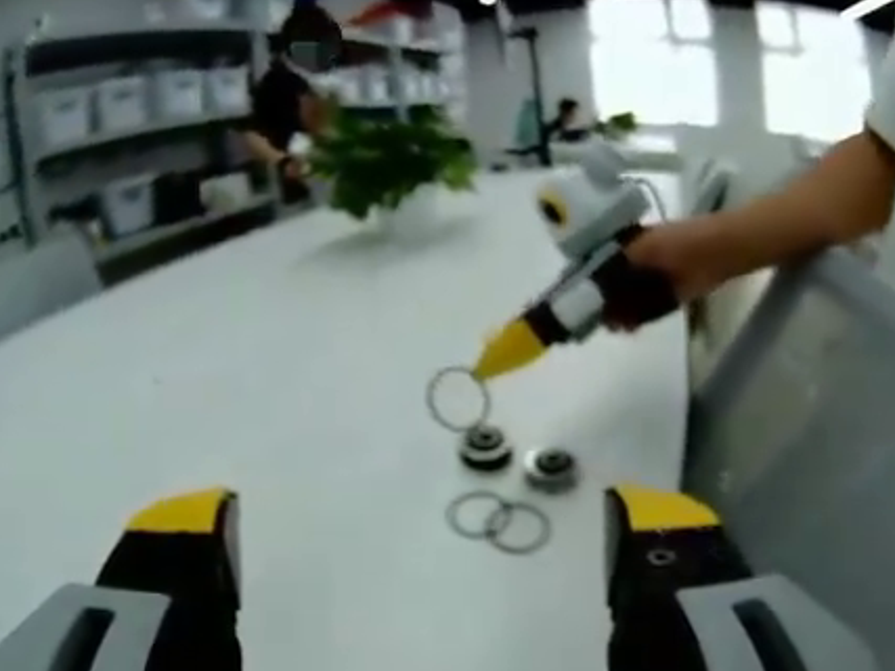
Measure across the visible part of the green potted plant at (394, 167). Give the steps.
Real size ≈ 35.7 cm
Endpoints: (311, 167), (474, 167)
Apparent size = 474 - 311 = 163 px
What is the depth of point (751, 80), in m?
3.373
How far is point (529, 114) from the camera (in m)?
2.067
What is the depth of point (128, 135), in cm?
178.2
